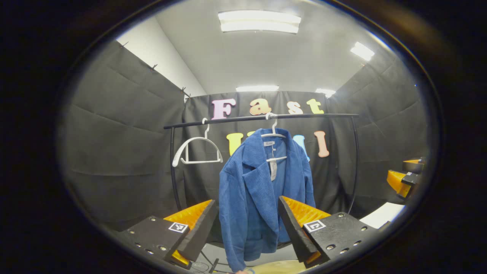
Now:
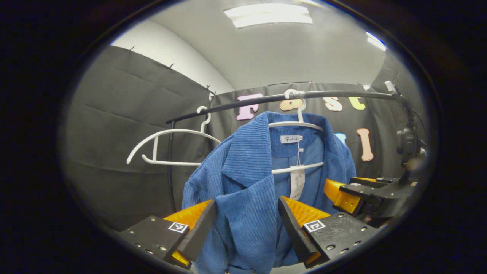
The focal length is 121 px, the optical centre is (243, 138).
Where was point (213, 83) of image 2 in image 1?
[188, 84]
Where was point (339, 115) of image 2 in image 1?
[300, 120]
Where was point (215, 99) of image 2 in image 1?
[190, 101]
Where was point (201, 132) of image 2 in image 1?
[205, 138]
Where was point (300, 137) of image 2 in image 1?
[273, 142]
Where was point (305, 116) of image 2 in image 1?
[276, 130]
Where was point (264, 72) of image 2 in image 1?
[234, 75]
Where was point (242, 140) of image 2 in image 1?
[250, 146]
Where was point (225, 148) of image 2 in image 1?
[240, 152]
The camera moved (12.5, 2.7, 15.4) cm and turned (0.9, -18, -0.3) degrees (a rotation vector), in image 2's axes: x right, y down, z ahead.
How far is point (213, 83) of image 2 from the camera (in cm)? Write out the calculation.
Match in image 1: (188, 84)
Lens distortion: too large to triangulate
Estimated depth ≈ 193.3 cm
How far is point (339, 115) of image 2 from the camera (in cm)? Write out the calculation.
Match in image 1: (300, 120)
Lens distortion: too large to triangulate
Estimated depth ≈ 67.7 cm
